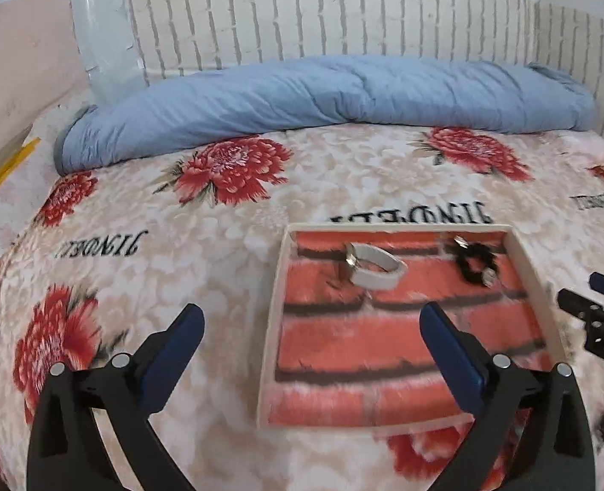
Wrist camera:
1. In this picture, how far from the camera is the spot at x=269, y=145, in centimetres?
57.0 cm or so.
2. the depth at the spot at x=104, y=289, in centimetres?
About 31.7 cm.
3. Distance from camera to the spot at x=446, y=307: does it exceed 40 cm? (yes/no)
No
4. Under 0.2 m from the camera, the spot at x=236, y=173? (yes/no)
No
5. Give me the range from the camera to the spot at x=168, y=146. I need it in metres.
The camera is 0.592 m from the spot at x=168, y=146.
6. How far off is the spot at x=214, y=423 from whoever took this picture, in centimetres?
Roughly 20.0 cm.
